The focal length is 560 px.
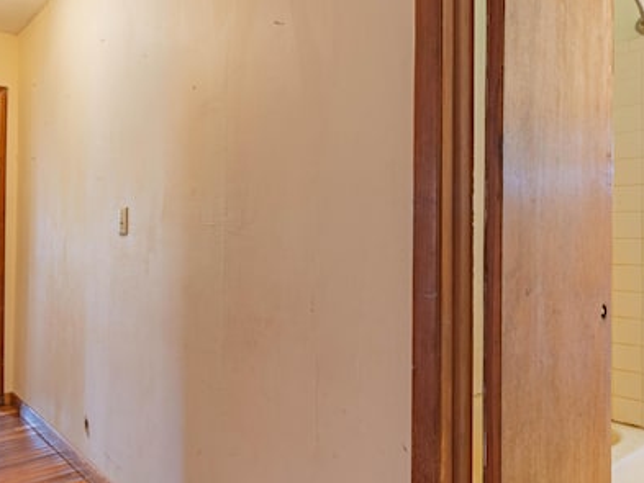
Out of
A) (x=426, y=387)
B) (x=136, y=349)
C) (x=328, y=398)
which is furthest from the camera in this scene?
(x=136, y=349)

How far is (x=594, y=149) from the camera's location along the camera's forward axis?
161cm

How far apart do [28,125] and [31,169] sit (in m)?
0.30

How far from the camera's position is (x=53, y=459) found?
2742 millimetres

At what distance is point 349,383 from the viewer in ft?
4.29

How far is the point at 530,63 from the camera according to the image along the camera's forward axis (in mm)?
1296

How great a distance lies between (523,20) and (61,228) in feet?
8.03

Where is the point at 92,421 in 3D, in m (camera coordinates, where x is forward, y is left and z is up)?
(2.51, 1.06, -0.83)

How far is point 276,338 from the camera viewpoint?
1510mm

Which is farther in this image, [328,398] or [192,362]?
[192,362]

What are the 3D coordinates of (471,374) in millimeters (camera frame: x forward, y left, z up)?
(1173, -296, -267)

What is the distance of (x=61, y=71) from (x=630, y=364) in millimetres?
3050

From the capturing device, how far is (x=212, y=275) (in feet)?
5.77

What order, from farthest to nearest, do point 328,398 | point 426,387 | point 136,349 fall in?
1. point 136,349
2. point 328,398
3. point 426,387

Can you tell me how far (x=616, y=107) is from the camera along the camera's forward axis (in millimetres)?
2505

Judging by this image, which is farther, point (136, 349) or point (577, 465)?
point (136, 349)

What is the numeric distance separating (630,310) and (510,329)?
1.50 m

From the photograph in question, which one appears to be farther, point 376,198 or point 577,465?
point 577,465

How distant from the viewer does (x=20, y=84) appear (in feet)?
11.5

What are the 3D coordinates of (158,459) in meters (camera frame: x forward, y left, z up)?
(2.02, 0.60, -0.80)

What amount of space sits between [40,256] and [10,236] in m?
0.58

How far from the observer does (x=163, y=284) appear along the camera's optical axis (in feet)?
6.52

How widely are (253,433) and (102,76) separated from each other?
1738 millimetres
